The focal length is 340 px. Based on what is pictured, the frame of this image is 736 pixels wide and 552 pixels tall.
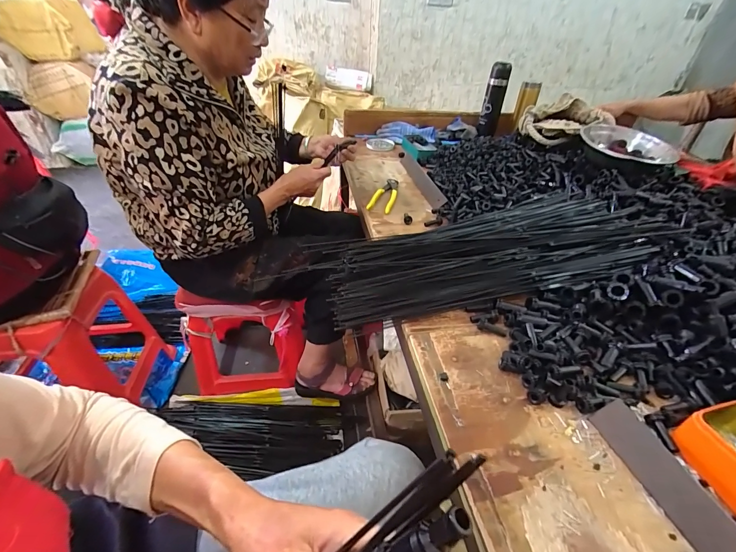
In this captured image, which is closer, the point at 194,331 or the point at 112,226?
the point at 194,331

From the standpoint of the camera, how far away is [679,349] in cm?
41.9

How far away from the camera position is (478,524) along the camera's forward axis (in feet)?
0.963

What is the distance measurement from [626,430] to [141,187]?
0.792m

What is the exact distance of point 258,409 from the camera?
1092 mm

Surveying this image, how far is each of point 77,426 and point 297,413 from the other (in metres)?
0.852

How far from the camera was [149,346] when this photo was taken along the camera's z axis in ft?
3.987

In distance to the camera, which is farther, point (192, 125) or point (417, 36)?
point (417, 36)

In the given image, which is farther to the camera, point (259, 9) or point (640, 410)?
point (259, 9)

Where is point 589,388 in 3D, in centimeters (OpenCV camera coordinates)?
(26.0, 13.2, 39.4)

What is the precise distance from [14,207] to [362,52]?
2.235 metres

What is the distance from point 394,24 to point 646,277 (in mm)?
2247

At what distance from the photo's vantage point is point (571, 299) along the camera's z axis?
0.485m

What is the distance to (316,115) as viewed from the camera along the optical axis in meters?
1.913

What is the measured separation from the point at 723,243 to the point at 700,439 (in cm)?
41.5

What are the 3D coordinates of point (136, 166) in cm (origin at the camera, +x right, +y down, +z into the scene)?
(-40.5, -19.1, 58.8)

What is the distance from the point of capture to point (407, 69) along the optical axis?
7.828 ft

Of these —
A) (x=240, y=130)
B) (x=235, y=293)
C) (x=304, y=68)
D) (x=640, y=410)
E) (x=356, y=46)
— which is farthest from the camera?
(x=356, y=46)

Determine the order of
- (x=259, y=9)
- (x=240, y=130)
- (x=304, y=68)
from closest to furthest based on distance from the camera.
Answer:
(x=259, y=9), (x=240, y=130), (x=304, y=68)

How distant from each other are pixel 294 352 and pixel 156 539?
2.158ft

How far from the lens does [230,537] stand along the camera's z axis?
0.739ft

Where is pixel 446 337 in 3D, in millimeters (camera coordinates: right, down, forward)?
(109, 84, 463)

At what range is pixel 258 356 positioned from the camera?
129.3cm
